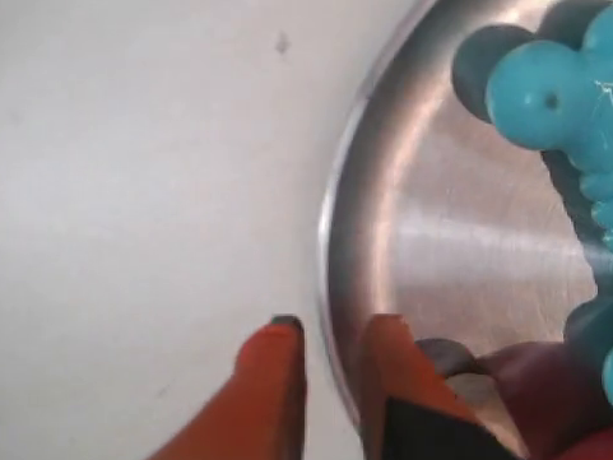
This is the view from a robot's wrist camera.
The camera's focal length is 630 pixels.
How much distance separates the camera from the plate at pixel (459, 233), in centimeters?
approximately 20.9 centimeters

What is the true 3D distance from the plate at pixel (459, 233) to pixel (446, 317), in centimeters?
approximately 3.1 centimeters

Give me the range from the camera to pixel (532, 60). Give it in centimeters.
approximately 16.7 centimeters

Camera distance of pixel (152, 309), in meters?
approximately 0.233 meters

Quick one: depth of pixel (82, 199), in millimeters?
approximately 222 millimeters

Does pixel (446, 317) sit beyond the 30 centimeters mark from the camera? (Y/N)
N

